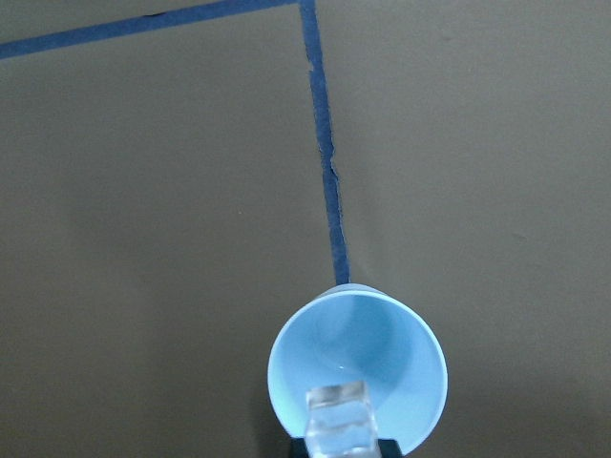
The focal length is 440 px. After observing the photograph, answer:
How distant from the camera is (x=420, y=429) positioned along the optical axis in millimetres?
192

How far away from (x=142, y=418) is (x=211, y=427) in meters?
0.046

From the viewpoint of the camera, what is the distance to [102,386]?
28.8cm

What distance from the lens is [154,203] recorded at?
280mm

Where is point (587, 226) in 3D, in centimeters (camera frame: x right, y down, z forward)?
(16.4, 0.0, 25.7)

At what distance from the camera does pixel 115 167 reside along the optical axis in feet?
0.924

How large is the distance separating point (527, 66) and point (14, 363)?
37.4 cm

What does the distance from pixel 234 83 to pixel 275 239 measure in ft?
0.326

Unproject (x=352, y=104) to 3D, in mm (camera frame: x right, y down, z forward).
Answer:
(28, -74, 266)

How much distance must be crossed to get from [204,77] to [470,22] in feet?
0.532

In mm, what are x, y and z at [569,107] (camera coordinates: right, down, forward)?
(152, -70, 255)

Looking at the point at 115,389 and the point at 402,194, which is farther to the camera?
the point at 115,389

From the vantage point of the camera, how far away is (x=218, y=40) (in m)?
0.272

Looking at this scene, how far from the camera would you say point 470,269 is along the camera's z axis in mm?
264

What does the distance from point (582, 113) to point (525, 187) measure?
53 mm

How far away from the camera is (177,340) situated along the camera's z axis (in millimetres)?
283

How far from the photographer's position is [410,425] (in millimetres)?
200

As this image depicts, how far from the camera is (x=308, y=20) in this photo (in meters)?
0.267

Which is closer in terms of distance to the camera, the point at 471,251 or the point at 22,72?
the point at 471,251

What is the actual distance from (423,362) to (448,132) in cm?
13.4

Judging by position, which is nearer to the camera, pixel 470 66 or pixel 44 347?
pixel 470 66
